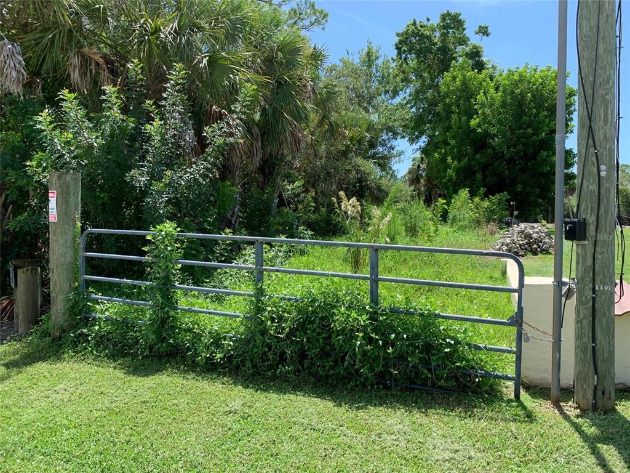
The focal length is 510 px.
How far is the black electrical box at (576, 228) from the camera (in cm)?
405.5
